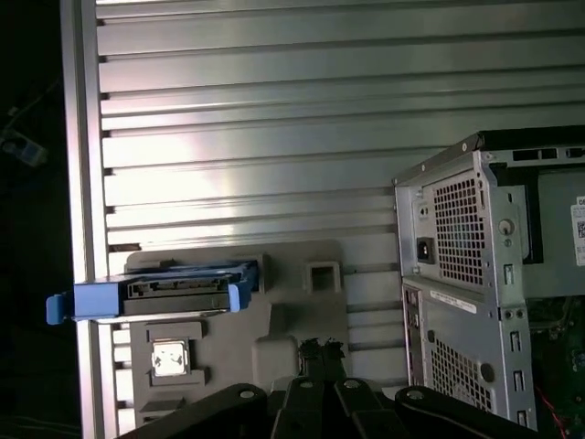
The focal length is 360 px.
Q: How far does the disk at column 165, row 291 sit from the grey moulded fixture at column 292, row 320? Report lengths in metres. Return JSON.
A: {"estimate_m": 0.177}
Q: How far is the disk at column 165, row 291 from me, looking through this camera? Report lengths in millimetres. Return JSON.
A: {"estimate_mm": 216}
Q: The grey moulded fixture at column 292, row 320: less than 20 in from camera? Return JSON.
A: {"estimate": true}
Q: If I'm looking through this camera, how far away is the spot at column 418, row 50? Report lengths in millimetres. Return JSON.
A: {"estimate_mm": 384}
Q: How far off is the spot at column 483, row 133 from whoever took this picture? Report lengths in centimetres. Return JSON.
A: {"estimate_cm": 20.6}
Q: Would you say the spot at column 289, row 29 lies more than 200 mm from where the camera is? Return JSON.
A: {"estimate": true}
